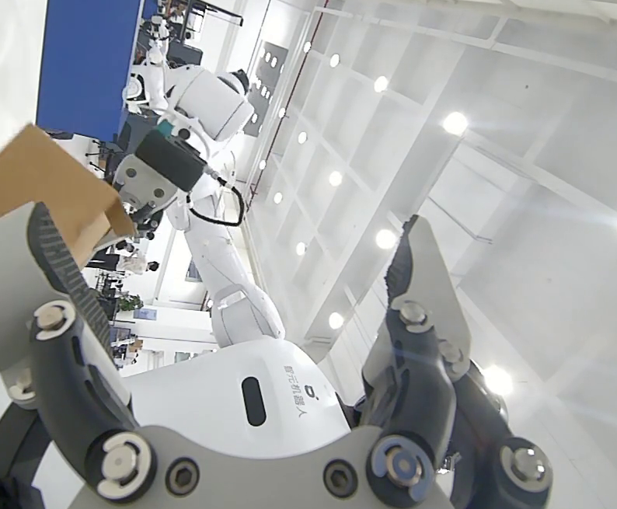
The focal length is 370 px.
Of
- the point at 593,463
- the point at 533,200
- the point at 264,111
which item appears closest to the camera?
the point at 593,463

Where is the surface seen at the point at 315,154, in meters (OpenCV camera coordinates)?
(0.163, -2.080, 7.681)

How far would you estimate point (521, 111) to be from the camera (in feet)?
14.70

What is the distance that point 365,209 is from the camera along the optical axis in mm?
6309

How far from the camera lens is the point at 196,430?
1.499ft

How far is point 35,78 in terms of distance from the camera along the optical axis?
578 millimetres

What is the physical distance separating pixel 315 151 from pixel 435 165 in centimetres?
281.3

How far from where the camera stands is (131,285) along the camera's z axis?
743.2 cm

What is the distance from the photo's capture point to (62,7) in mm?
835

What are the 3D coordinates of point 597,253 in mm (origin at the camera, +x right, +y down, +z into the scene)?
(2736, -12, 3773)

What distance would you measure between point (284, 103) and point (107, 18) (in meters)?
8.53

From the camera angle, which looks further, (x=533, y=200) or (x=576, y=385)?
(x=533, y=200)

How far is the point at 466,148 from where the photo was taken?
502.8 cm

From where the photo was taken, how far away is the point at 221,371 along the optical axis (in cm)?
53.0

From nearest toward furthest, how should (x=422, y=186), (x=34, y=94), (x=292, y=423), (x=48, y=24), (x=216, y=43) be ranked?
(x=292, y=423) < (x=34, y=94) < (x=48, y=24) < (x=422, y=186) < (x=216, y=43)

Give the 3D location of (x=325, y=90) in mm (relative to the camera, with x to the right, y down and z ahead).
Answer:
(383, -3533, 7836)

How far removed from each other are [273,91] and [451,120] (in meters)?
4.91

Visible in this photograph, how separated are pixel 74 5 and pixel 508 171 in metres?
4.74

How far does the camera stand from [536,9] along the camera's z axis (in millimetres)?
4260

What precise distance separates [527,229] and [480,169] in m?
0.97

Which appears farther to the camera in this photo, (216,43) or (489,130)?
(216,43)

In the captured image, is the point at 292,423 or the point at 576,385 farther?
the point at 576,385

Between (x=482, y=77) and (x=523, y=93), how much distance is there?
67.0cm
